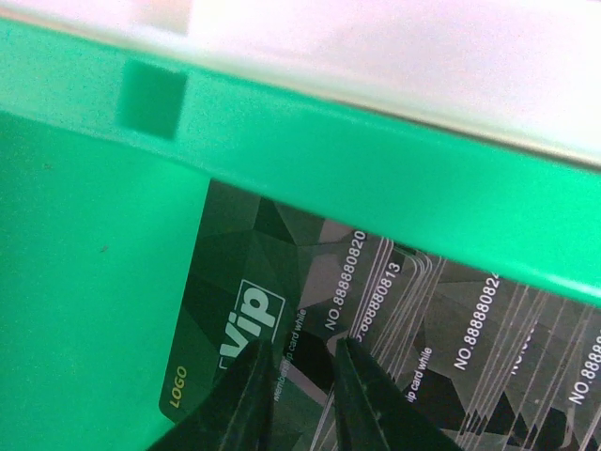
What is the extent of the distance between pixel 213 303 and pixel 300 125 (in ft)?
0.287

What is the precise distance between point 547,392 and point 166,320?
10.6 centimetres

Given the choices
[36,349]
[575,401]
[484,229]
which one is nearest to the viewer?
[484,229]

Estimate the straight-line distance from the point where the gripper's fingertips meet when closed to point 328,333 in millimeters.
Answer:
10

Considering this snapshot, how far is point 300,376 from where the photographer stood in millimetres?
103

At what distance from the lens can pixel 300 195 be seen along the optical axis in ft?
0.120

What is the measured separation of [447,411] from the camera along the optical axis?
0.096 m

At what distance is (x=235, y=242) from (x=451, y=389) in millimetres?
71

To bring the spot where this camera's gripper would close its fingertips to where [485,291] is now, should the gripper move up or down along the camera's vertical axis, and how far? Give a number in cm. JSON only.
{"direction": "up", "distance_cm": 1.9}

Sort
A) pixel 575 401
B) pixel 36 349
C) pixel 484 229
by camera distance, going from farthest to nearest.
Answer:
pixel 575 401, pixel 36 349, pixel 484 229

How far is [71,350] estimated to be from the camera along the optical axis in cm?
7.9

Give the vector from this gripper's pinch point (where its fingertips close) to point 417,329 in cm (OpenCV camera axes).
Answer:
(3.0, -0.8, 0.0)

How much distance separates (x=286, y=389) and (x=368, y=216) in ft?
0.279

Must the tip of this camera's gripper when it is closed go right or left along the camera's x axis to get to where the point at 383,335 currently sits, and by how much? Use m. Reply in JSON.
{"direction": "right", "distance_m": 0.021}

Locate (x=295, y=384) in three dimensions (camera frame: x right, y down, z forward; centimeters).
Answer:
(-0.1, 4.5, 10.4)

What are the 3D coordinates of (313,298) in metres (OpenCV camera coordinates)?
(0.004, 0.019, 0.100)

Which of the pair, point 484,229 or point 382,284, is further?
point 382,284

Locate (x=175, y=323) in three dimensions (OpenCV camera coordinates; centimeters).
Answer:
(-3.9, 3.1, 11.7)

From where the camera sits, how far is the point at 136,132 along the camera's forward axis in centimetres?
4.0

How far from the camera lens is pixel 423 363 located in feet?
0.315

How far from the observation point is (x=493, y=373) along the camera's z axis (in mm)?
93

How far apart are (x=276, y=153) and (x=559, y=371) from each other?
9.7 centimetres

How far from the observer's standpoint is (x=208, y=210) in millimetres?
110

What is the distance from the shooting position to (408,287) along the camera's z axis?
94mm

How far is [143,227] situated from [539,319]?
0.099 meters

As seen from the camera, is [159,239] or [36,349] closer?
[36,349]
